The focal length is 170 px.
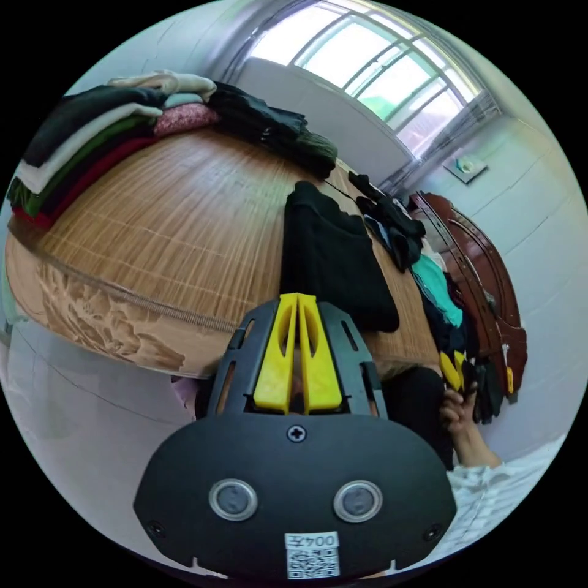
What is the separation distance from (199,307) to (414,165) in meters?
2.867

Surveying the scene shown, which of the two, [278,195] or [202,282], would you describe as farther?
[278,195]

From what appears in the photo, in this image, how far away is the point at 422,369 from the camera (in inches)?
16.95

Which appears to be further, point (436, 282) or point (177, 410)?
point (436, 282)

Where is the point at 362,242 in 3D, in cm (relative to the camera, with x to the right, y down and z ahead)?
(16.2, -13.4, 38.5)

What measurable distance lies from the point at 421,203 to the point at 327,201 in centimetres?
209.7

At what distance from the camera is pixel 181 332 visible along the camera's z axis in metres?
0.193

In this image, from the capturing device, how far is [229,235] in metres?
0.279

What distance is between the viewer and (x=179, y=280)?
204 mm

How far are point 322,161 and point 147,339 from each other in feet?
2.643

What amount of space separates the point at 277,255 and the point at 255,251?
1.72 inches

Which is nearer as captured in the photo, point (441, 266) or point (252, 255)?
point (252, 255)

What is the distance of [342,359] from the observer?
76mm

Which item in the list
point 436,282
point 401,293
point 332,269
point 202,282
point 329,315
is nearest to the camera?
point 329,315

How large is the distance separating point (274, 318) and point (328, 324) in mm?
31

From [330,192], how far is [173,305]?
2.332 feet

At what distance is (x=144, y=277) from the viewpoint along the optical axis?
0.176 meters

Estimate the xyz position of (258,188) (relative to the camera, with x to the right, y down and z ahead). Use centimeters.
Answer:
(-9.6, -28.4, 39.0)

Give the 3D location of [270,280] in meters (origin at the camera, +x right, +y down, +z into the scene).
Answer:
(-0.041, -0.030, 0.281)

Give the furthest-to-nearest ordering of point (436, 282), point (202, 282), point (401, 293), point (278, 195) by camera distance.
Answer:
point (436, 282) > point (401, 293) > point (278, 195) > point (202, 282)

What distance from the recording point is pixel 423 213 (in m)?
1.510

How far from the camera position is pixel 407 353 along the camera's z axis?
1.370 feet

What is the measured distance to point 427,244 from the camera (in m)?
1.341
